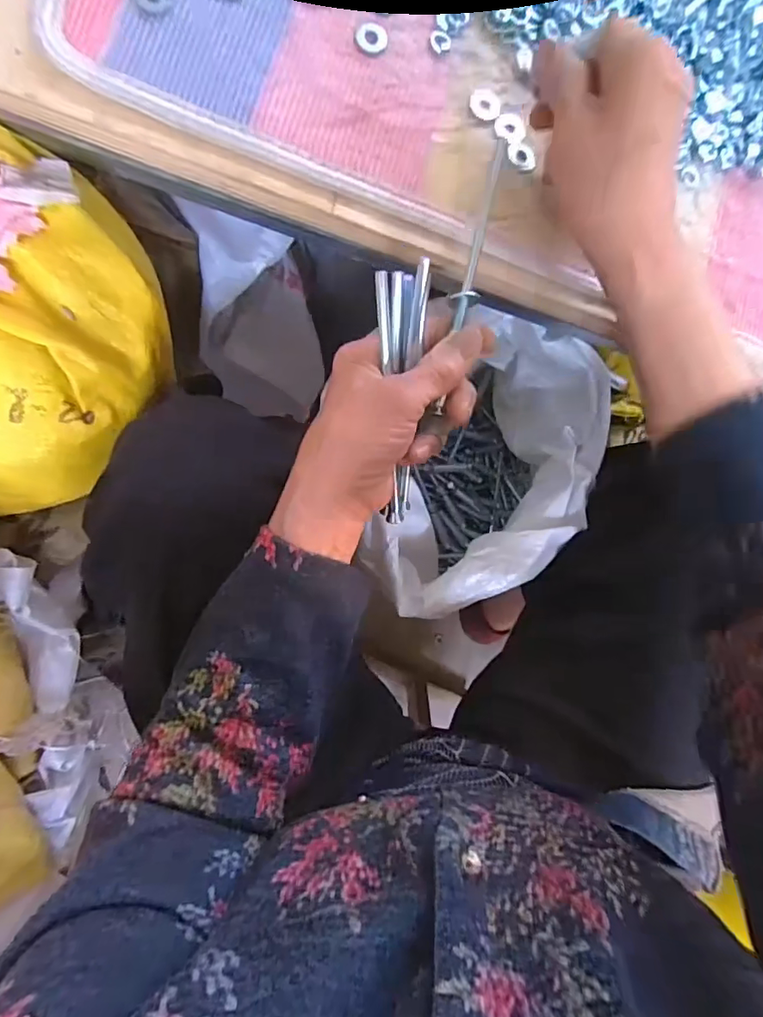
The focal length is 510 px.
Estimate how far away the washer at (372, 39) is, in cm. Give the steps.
Endpoints: (370, 22), (370, 57)
Physical span ~ 2.1 cm
Span in pixels = 57 - 22 = 35 px
Depth = focal length * physical span / span in pixels = 510 * 2.1 / 35 = 30.6 cm
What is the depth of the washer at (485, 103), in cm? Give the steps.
Endpoints: (485, 89), (485, 122)
Physical span ~ 2.1 cm
Span in pixels = 122 - 89 = 33 px
Depth = focal length * physical span / span in pixels = 510 * 2.1 / 33 = 32.5 cm
